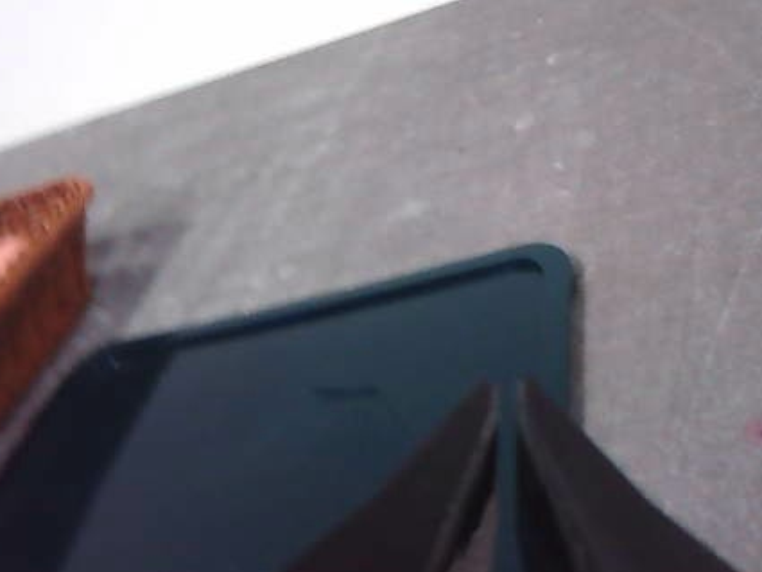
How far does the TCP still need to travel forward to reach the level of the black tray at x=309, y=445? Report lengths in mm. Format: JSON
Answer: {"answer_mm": 154}
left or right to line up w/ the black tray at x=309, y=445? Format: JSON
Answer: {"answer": "left"}
